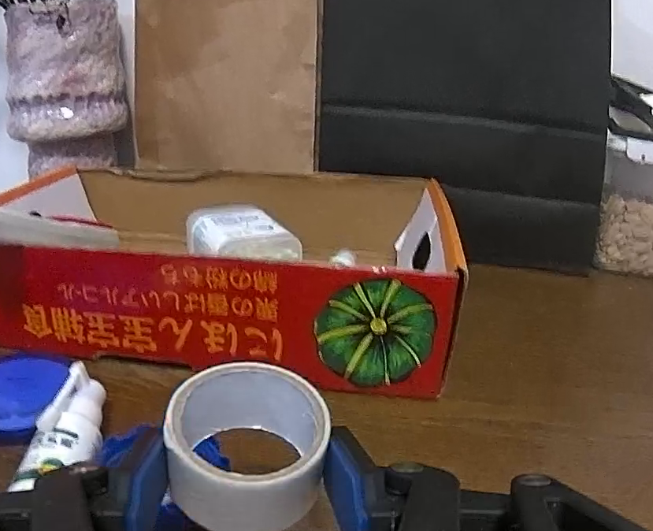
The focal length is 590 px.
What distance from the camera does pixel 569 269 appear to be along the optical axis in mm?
486

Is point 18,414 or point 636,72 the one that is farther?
point 636,72

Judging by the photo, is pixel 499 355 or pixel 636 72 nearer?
pixel 499 355

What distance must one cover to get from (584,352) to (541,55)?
248mm

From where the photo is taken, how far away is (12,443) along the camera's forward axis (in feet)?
0.75

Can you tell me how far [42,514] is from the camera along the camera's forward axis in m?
0.07

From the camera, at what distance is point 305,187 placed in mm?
485

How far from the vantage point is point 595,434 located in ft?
0.87

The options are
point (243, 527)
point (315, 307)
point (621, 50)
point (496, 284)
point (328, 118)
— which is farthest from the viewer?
point (621, 50)

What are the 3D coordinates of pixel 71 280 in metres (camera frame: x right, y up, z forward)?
(-0.134, -0.007, 0.287)

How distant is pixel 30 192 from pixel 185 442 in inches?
14.51

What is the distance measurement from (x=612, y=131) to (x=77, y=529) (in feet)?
1.64

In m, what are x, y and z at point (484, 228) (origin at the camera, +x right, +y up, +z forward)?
(0.137, 0.032, 0.494)

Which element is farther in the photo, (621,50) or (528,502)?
(621,50)

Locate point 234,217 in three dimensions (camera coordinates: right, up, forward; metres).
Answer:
(-0.068, 0.036, 0.431)

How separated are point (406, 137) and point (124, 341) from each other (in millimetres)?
298

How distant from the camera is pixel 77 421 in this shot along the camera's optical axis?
213 mm

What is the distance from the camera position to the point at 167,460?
0.404 feet

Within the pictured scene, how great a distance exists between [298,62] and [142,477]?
0.48m

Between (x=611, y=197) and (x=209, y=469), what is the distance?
471 millimetres

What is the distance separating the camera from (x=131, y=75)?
0.60m

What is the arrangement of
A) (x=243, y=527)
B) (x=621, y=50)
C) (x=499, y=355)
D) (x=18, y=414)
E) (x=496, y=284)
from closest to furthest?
1. (x=243, y=527)
2. (x=18, y=414)
3. (x=499, y=355)
4. (x=496, y=284)
5. (x=621, y=50)

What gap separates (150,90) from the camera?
573 millimetres
